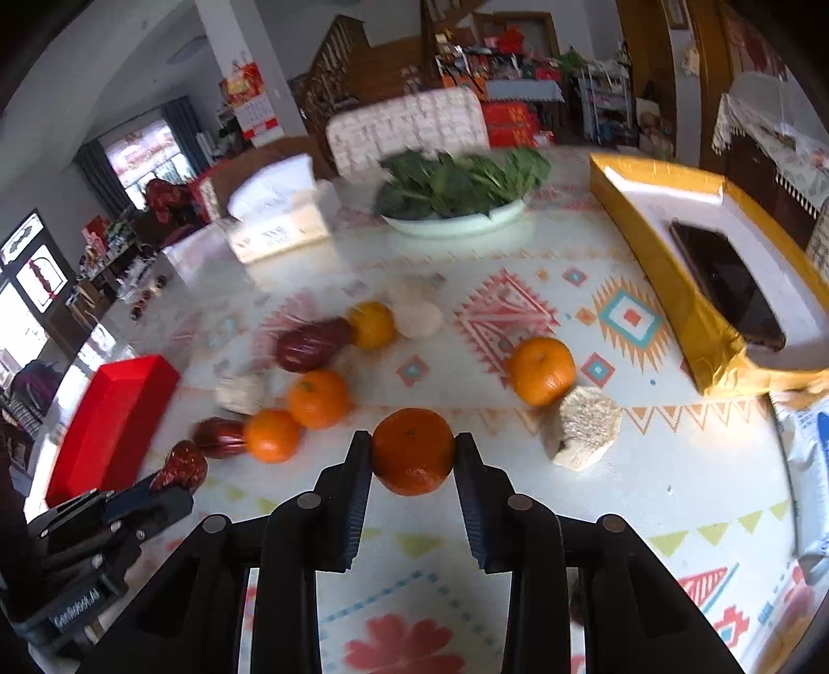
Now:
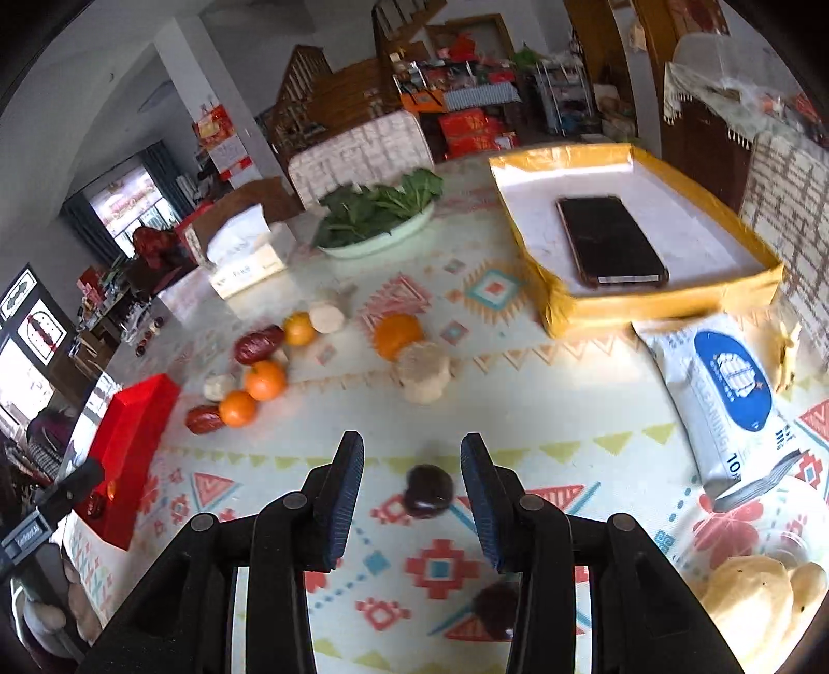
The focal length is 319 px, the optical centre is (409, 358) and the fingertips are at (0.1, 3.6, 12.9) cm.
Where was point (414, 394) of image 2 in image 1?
[574, 458]
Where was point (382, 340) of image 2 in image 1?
[521, 372]
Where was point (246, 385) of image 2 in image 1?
[289, 402]
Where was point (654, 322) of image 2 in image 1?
[784, 393]
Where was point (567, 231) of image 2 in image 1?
[692, 264]
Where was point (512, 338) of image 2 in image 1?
[664, 389]
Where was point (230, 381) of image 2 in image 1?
[258, 387]
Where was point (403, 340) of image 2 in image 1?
[565, 382]
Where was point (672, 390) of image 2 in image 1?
[791, 468]
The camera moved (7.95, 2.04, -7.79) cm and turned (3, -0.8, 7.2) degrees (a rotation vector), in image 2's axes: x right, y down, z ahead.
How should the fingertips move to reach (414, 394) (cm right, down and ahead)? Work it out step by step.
Same point in image 1: (574, 458)
Lens distortion: too large to triangulate
Estimated depth ≈ 20.1 cm
Right of the camera = (x − centre x) × depth / focal length = (414 − 409) × 20.1 / 319 = 0.3 cm
Down from the camera = (y − centre y) × depth / focal length = (394 − 358) × 20.1 / 319 = 2.3 cm
Offset = (right, down, depth) − fingertips = (0.3, 2.3, 20.1) − (0.1, 3.6, 12.9) = (0.2, -1.3, 7.2) cm
Between the fingers? no
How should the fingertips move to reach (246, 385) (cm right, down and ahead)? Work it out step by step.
Same point in image 1: (289, 402)
Lens distortion: too large to triangulate
Estimated depth ≈ 24.9 cm
Right of the camera ≈ -14.1 cm
Down from the camera ≈ 2.4 cm
Offset = (right, down, depth) − fingertips = (-14.1, 2.4, 24.9) − (0.1, 3.6, 12.9) = (-14.2, -1.2, 12.0) cm
Between the fingers? no
